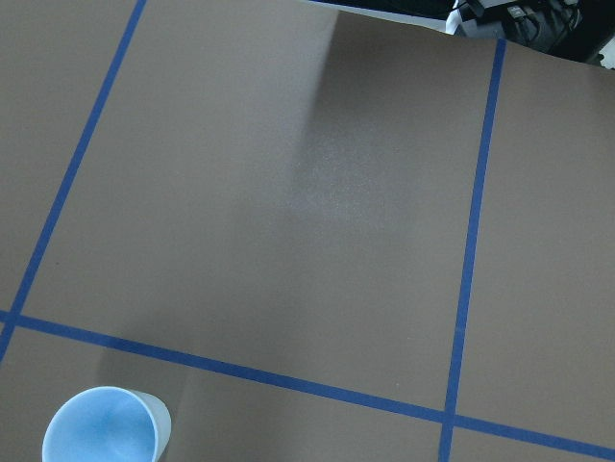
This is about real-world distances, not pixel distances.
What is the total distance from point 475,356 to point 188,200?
308 millimetres

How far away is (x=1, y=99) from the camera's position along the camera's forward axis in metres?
0.454

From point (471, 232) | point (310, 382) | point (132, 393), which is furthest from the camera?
point (471, 232)

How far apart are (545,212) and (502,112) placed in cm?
11.6

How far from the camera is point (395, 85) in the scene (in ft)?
1.568

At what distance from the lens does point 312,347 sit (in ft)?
1.325

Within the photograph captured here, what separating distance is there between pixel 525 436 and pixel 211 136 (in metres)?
0.408

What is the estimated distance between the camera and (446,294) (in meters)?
0.422

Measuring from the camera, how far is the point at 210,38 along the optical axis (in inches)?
19.03

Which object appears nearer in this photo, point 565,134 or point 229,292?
point 229,292

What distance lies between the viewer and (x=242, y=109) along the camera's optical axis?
18.22 inches

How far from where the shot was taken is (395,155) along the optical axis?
0.457 metres

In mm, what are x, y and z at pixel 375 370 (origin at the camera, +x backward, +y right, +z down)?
(-401, 61, 127)

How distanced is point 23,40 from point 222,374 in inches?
16.15

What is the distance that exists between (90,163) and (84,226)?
0.065 m

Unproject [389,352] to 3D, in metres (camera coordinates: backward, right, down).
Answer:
(-0.406, 0.075, 0.113)

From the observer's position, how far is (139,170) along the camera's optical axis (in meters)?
0.440

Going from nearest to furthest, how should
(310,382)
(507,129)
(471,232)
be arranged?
(310,382)
(471,232)
(507,129)

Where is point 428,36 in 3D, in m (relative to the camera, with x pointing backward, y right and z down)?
(-0.496, 0.135, -0.216)

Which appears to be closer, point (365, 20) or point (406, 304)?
point (406, 304)

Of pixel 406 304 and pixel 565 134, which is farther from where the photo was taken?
pixel 565 134

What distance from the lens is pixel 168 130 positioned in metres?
0.453

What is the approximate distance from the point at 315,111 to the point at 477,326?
26.7cm
